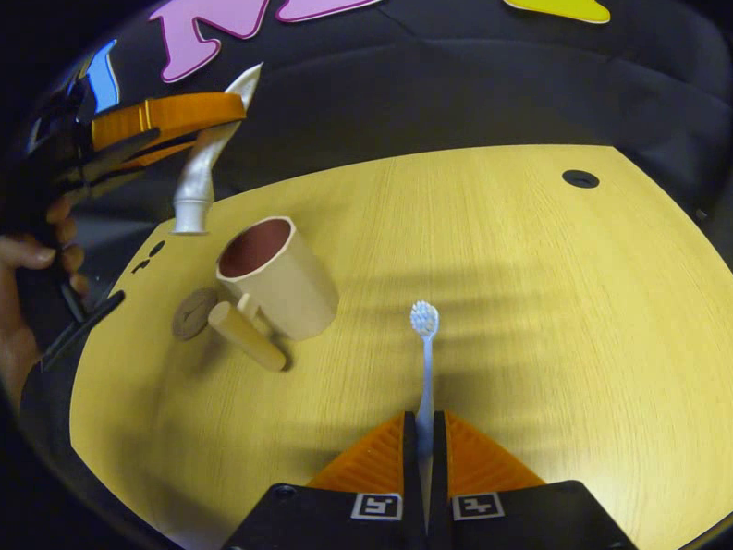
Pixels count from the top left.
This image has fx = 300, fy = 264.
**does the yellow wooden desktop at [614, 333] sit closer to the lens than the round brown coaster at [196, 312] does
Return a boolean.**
true

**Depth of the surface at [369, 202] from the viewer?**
about 41 centimeters

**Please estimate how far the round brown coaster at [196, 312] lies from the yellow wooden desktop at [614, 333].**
about 47 centimeters

